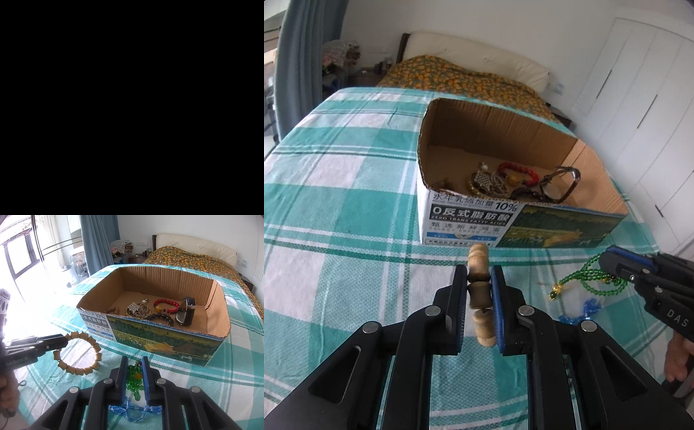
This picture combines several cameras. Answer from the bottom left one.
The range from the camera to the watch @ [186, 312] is 20.8 cm.
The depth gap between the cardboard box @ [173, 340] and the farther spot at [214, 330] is 2.8 cm.
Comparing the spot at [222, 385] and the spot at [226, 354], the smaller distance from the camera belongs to the spot at [222, 385].
